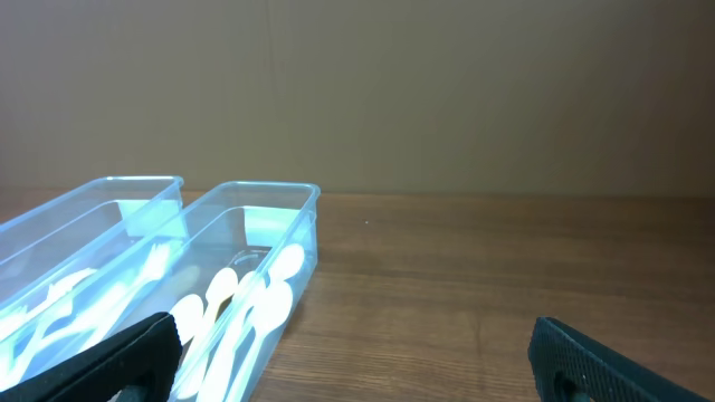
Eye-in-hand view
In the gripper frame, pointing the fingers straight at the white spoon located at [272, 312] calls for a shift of 7.4 cm left and 15.4 cm down.
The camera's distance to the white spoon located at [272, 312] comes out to 32.2 cm.
